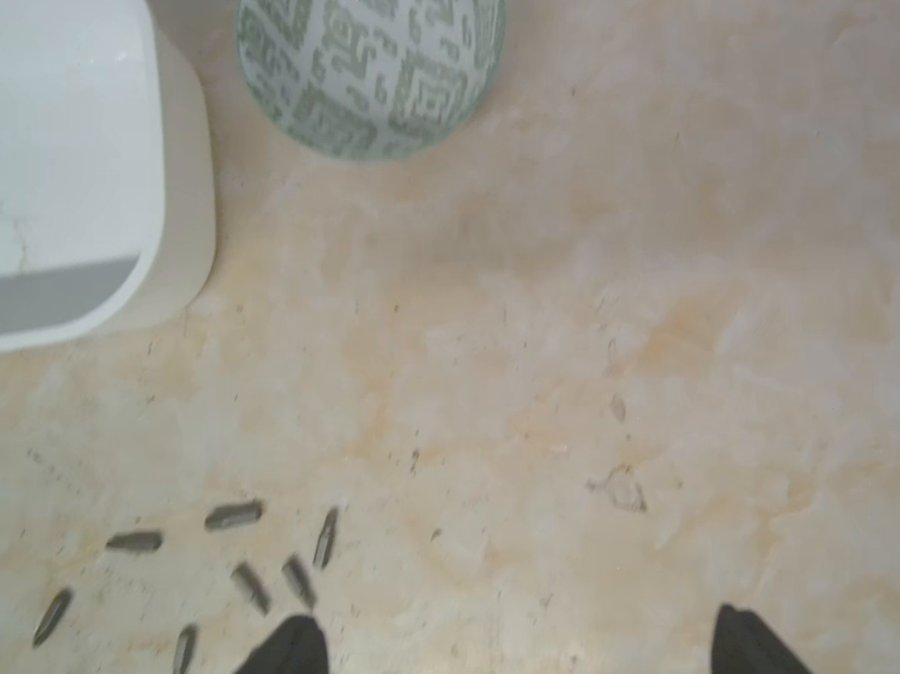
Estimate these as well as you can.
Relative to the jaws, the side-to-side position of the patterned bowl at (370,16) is 3 in left.
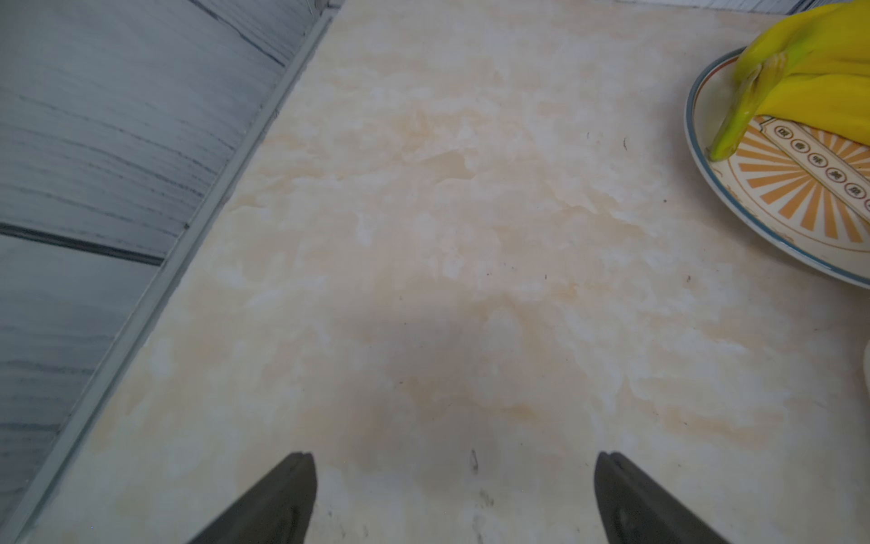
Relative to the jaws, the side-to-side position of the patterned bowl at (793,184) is 9 in right.
